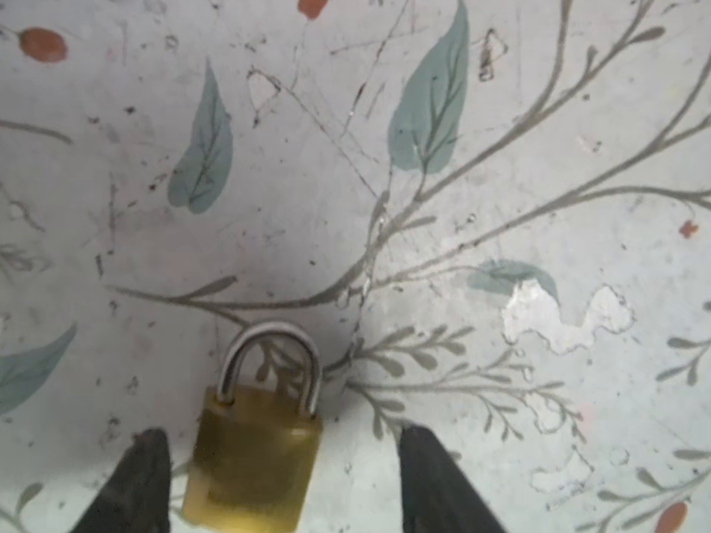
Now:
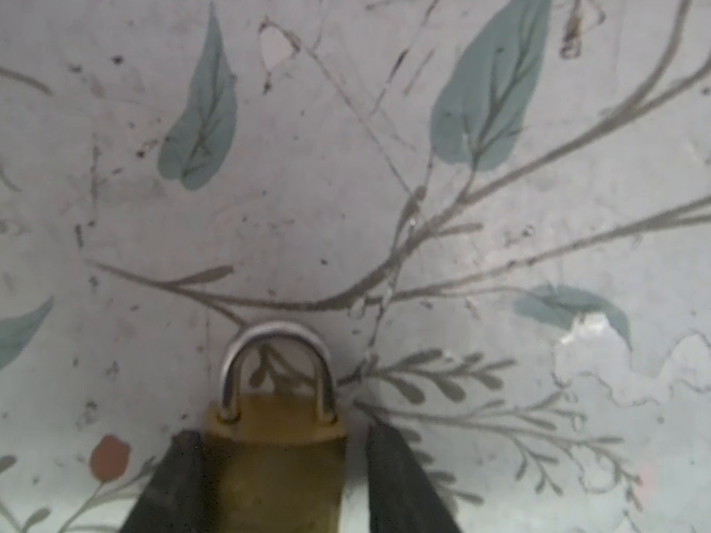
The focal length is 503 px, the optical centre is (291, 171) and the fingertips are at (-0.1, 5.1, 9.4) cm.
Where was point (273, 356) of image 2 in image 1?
[275, 351]
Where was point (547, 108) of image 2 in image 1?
[474, 120]
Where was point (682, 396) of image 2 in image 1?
[603, 339]
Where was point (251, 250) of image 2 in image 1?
[251, 260]
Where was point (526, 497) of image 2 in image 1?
[495, 446]
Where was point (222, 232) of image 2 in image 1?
[225, 246]
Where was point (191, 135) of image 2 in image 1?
[195, 167]
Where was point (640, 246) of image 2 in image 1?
[555, 220]
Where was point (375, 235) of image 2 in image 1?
[352, 235]
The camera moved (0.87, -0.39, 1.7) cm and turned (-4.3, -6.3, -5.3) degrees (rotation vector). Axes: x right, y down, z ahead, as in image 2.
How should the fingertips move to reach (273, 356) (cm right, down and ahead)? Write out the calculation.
In image 1: (275, 351)
Lens distortion: small
Corrected for the turn = (275, 351) rotated by (4.3, 6.3, 5.3) degrees = (316, 310)
Disparity in y = 310 - 356 = -46 px
Pixels from centre = 310 - 171 = 139 px
Depth = (focal length * move down - pixels from centre * move ahead) / disparity = (503 * (-0.39) - 139 * 1.7) / (-46) = (-196.17 - 236.3) / (-46) = -432.47 / (-46) = 9.4 cm
Right of the camera ~ -0.3 cm
Down from the camera ~ 3.2 cm
Offset = (right, down, depth) - fingertips = (-0.3, 3.2, 9.4) - (-0.1, 5.1, 9.4) = (-0.2, -1.9, 0.0) cm
If I closed now, would that point be between the fingertips? maybe
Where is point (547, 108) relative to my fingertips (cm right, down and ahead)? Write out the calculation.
In image 1: (474, 120)
Lens distortion: small
Corrected for the turn = (474, 120) rotated by (4.3, 6.3, 5.3) degrees = (548, 99)
Disparity in y = 99 - 108 = -9 px, too small to triangulate
Estimated depth ~ 7.8 cm
Right of the camera = (x - centre x) * depth / focal length = (547 - 291) * 7.8 / 503 = 4.0 cm
Down from the camera = (y - centre y) * depth / focal length = (108 - 171) * 7.8 / 503 = -1.0 cm
Offset = (right, down, depth) - fingertips = (4.0, -1.0, 7.8) - (-0.1, 5.1, 9.4) = (4.1, -6.1, -1.6) cm
If I closed now, would that point be between the fingertips? no
